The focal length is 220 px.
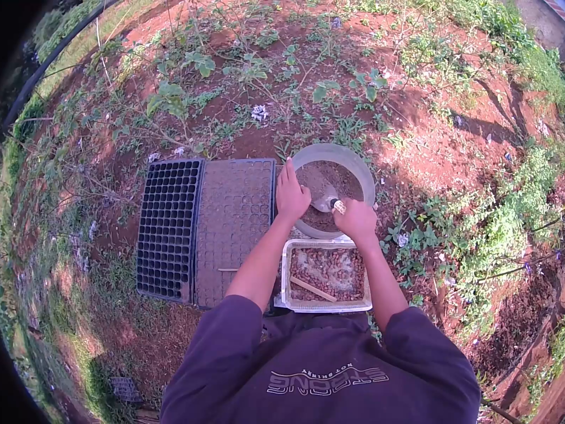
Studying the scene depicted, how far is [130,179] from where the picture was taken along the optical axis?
1842 mm

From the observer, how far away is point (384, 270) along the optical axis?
396 mm

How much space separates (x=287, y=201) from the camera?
51.7cm

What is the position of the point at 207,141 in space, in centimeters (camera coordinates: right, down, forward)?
(-65.8, -59.9, 173.3)

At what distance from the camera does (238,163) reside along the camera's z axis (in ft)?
2.50

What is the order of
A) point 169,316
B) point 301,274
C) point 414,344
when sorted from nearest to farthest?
point 414,344 → point 301,274 → point 169,316

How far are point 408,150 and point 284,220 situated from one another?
5.239 feet

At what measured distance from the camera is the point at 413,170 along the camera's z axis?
4.918 ft

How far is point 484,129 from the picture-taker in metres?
1.59

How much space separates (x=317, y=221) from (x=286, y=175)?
0.17 metres

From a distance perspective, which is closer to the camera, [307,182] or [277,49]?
[307,182]

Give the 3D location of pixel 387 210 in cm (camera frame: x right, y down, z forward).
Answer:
(75.9, -1.1, 145.1)

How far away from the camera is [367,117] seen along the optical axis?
5.149 feet

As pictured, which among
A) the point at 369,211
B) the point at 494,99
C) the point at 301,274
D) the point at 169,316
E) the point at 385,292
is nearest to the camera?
the point at 385,292

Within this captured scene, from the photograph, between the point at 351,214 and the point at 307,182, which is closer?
the point at 351,214

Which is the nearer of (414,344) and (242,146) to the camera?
(414,344)

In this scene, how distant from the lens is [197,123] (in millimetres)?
1802

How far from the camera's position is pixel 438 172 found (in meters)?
1.50

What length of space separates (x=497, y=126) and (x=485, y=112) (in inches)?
9.91

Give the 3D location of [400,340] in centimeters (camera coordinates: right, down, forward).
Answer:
(18.4, 21.0, 26.7)

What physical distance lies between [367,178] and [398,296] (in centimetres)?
33.0

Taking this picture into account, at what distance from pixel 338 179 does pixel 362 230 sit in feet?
0.88

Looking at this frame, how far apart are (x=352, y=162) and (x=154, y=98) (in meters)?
0.60
